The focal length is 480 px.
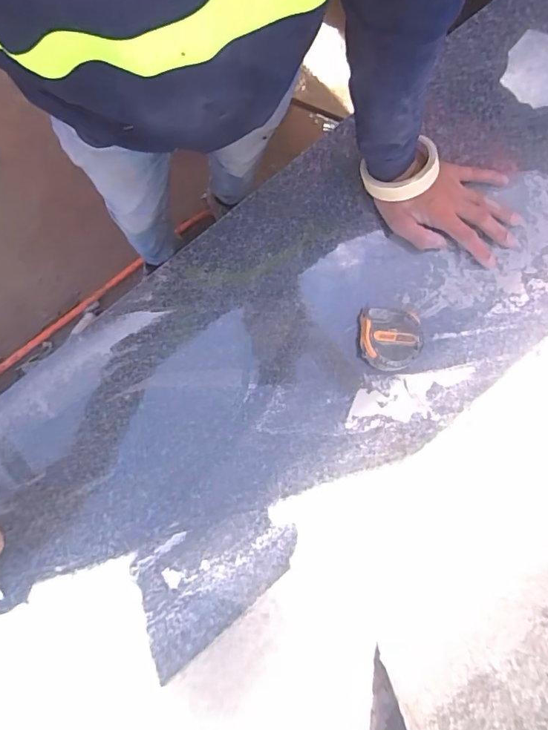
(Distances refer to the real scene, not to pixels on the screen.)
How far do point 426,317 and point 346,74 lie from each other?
1.07m

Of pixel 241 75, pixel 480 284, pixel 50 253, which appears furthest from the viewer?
pixel 50 253

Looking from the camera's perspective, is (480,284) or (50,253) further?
(50,253)

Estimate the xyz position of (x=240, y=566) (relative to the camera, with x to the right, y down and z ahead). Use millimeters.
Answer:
(-39, 221, 607)

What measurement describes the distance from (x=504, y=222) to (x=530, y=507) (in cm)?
33.9

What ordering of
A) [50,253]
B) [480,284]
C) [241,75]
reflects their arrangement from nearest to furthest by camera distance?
[241,75] → [480,284] → [50,253]

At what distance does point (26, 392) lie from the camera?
0.62 metres

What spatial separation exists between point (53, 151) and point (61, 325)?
0.56 meters

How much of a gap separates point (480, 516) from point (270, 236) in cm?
41.8

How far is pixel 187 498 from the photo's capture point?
607 mm

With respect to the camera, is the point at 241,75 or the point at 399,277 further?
the point at 399,277

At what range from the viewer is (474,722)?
439mm

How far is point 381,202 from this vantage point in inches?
22.71

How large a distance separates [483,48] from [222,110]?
466 mm

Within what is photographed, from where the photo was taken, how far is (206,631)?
60.8 cm

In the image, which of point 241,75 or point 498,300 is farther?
point 498,300

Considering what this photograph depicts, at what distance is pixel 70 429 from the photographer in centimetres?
60.9

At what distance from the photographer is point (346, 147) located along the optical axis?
607 mm

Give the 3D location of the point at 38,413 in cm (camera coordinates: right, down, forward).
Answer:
(-29.2, 5.4, 61.1)

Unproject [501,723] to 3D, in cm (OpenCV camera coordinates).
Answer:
(16.7, 25.5, 42.2)

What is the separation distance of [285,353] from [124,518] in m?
0.27

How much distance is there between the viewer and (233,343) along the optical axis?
609 mm

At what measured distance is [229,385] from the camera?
0.61m
